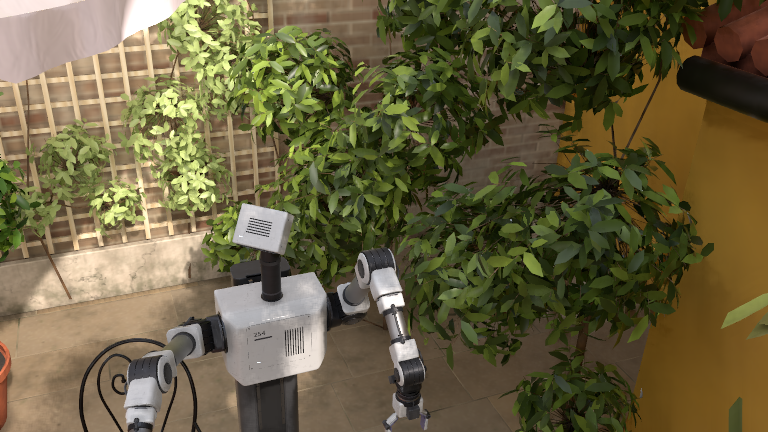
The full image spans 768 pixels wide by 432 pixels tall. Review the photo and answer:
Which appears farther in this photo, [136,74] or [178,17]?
[136,74]

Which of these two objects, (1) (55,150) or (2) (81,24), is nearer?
(2) (81,24)

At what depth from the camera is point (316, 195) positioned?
3.22 meters

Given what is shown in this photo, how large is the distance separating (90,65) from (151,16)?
1350 mm

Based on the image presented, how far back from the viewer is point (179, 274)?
15.036 ft

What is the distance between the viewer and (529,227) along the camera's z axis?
2510mm

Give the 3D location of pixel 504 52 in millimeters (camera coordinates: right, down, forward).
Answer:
(394, -535, 2387)

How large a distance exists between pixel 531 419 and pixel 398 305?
982 mm

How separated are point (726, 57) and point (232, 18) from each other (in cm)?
244.0

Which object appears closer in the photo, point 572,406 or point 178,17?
point 572,406

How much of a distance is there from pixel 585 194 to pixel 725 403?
0.97 meters

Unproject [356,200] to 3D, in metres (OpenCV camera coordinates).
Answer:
(-0.114, -0.064, 3.015)

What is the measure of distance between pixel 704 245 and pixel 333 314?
1.33m

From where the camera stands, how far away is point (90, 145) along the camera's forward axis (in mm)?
3847

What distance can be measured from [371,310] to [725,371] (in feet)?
7.42

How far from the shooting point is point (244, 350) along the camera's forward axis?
2240mm

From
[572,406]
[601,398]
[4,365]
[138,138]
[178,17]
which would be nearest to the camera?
[601,398]

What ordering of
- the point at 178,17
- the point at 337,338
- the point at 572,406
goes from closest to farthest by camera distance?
1. the point at 572,406
2. the point at 178,17
3. the point at 337,338

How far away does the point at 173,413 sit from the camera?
3632 millimetres

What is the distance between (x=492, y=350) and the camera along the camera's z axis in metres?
2.79

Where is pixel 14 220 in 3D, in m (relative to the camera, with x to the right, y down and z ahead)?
(-1.577, 0.019, 3.114)

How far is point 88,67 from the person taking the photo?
3871 millimetres

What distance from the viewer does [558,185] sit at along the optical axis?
102.90 inches
